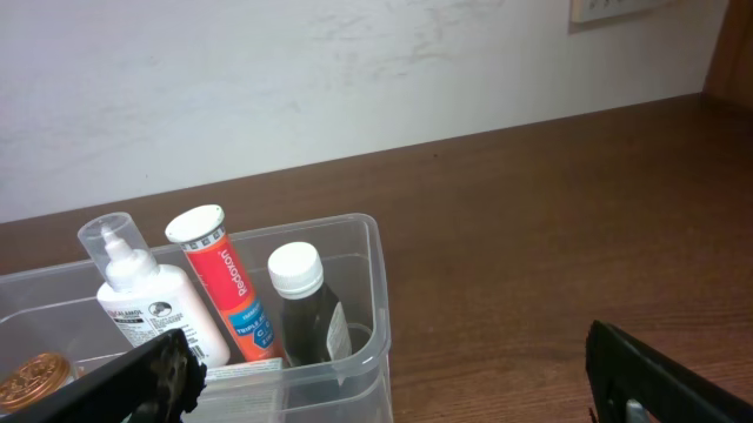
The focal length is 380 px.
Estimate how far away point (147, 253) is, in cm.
25.0
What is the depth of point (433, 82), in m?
0.57
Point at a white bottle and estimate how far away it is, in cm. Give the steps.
Position in the image: (147, 297)
Endpoints: (117, 324), (184, 272)
Size in the image = √((184 - 117)² + (324 - 272)²) = 85 px
Physical size ≈ 5.8 cm
Depth = focal length × physical size / size in the image = 380 × 5.8 / 85 = 25.9 cm
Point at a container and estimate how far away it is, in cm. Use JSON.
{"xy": [53, 317], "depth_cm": 31.2}
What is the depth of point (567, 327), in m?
0.29
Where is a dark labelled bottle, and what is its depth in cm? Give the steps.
Position in the image: (314, 324)
Endpoints: (282, 307), (336, 296)
Size in the image = √((336 - 282)² + (307 - 296)²) = 55 px
Physical size ≈ 3.5 cm
Depth = focal length × physical size / size in the image = 380 × 3.5 / 55 = 24.2 cm
